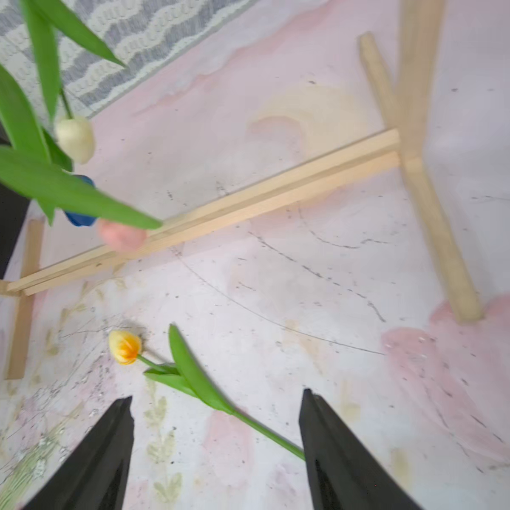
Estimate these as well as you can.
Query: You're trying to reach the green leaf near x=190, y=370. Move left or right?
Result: left
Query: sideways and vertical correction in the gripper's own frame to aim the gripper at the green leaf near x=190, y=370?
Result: 0.026 m left / 0.152 m down
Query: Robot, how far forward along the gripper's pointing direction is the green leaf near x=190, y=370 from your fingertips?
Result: 0.152 m
